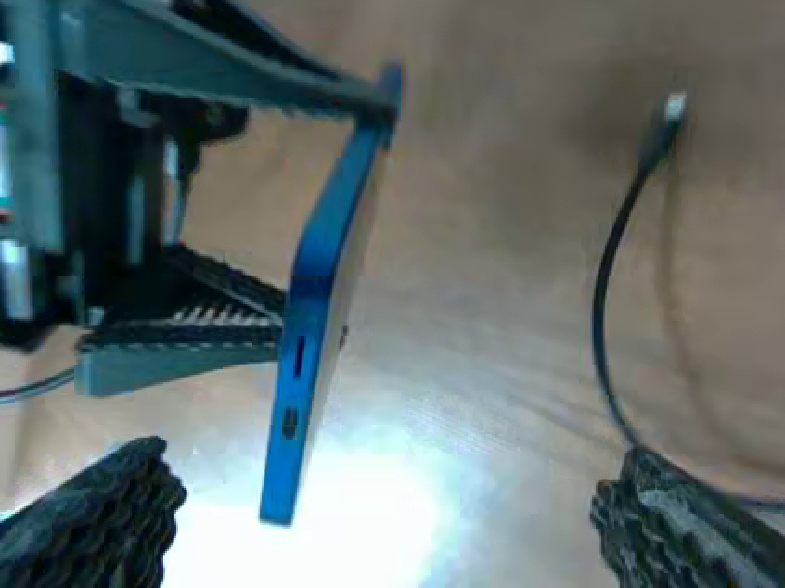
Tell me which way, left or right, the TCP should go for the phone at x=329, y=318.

left

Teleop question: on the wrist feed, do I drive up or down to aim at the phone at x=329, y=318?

up

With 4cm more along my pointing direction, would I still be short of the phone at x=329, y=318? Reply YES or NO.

NO

